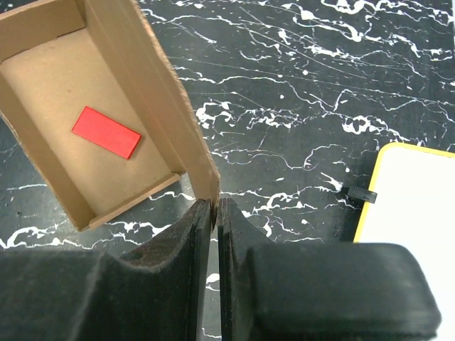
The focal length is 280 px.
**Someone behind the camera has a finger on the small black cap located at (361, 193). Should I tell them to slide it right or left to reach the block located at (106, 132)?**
left

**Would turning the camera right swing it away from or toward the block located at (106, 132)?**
away from

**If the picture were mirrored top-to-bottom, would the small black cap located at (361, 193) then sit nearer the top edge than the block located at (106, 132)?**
yes

